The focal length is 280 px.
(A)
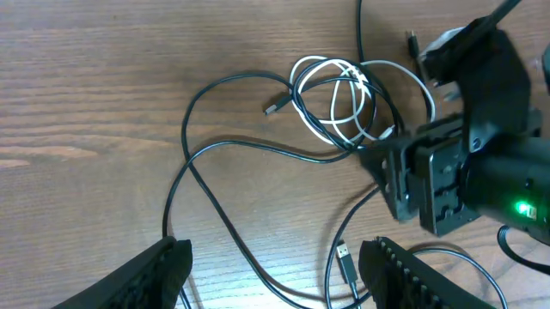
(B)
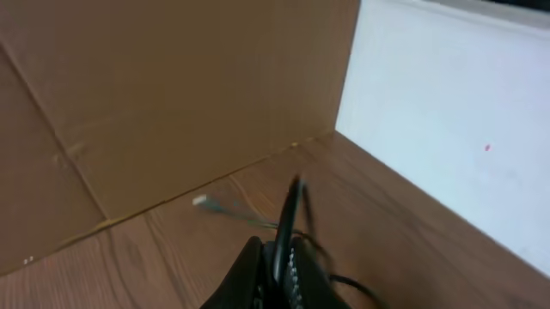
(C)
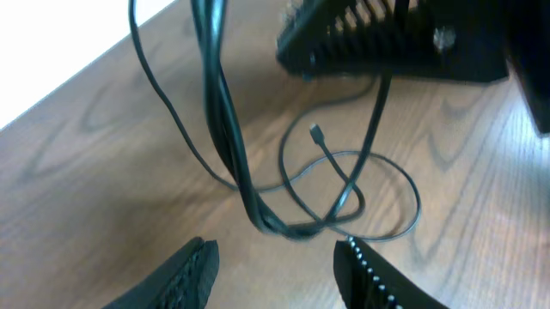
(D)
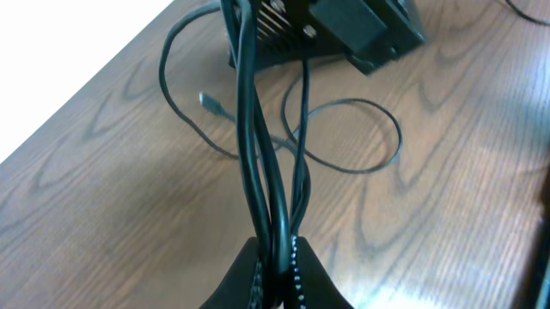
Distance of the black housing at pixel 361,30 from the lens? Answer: About 0.108 m.
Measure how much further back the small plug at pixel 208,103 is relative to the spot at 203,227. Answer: About 0.079 m.
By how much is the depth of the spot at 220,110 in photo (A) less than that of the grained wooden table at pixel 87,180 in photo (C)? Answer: 0.059 m.
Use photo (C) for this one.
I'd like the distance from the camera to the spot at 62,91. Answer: About 0.435 m.
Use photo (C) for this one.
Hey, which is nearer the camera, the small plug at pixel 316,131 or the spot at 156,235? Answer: The spot at 156,235.
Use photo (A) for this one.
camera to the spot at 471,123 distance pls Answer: About 0.168 m.
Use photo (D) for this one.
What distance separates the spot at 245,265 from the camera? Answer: About 0.072 m.
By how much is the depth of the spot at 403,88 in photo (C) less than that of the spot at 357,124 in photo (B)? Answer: 0.273 m.
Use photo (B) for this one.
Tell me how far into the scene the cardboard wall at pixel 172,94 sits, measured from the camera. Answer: About 0.465 m.
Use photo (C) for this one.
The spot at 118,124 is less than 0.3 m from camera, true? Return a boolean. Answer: False
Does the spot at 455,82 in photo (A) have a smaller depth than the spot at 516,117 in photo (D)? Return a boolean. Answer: True
